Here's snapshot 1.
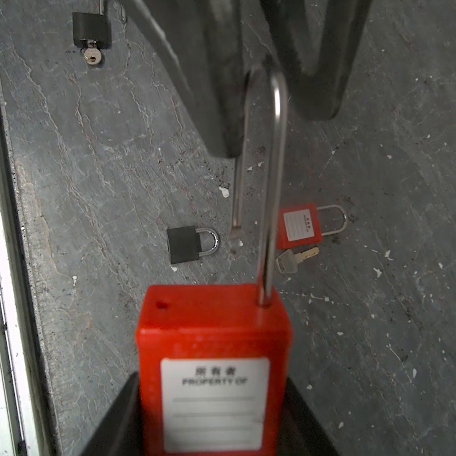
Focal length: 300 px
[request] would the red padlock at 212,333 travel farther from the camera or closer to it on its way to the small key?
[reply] farther
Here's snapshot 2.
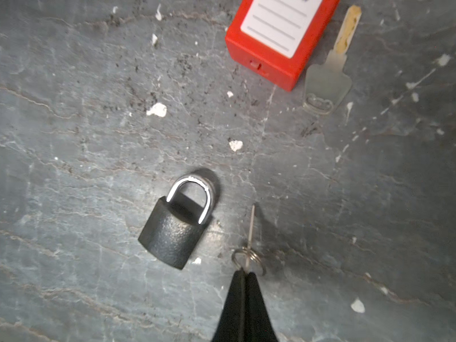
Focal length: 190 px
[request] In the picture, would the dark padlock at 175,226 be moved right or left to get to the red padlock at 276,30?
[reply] right
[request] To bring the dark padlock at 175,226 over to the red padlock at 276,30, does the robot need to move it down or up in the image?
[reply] up
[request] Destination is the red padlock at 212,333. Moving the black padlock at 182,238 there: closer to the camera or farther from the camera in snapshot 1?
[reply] closer
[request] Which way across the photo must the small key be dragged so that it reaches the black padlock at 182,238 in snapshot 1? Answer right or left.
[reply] left
